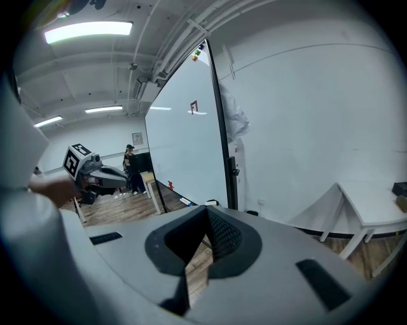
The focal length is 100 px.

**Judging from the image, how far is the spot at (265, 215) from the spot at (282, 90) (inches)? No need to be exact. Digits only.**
62

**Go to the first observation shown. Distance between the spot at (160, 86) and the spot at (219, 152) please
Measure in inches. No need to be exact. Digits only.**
113

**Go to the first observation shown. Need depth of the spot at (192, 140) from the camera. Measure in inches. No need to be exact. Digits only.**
19

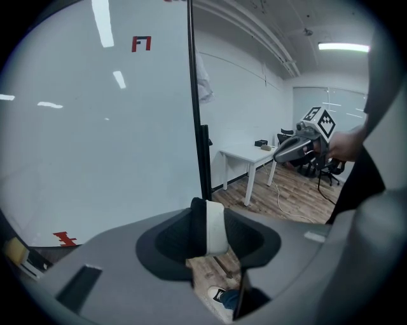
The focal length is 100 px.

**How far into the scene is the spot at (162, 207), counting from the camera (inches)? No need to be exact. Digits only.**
12

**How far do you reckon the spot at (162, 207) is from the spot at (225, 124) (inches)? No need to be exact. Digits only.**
56

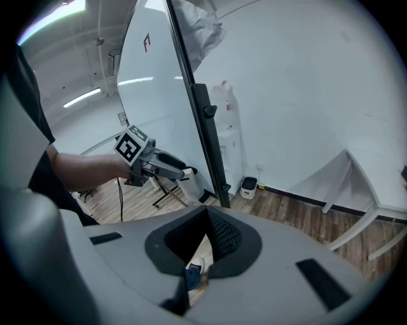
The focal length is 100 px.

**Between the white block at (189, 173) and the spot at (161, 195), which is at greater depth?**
spot at (161, 195)

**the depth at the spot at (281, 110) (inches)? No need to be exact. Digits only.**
26

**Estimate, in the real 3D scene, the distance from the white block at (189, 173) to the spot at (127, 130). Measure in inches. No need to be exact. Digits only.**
8

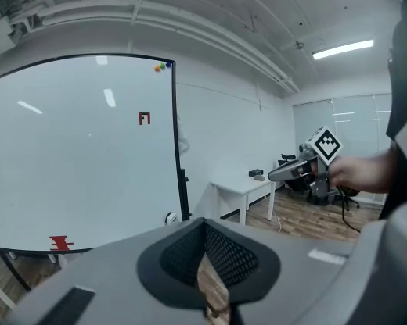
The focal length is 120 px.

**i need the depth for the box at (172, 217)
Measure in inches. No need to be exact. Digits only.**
20

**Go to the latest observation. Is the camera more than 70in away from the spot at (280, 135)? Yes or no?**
Yes

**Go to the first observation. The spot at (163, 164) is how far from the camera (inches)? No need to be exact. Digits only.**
35

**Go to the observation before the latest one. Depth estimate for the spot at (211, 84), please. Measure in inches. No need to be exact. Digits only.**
37

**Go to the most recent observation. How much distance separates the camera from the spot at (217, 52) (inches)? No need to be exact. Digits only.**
68

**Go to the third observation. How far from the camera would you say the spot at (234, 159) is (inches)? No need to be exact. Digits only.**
44

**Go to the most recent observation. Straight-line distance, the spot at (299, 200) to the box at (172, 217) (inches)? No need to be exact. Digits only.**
120

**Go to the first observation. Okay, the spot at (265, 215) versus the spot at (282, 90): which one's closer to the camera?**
spot at (282, 90)

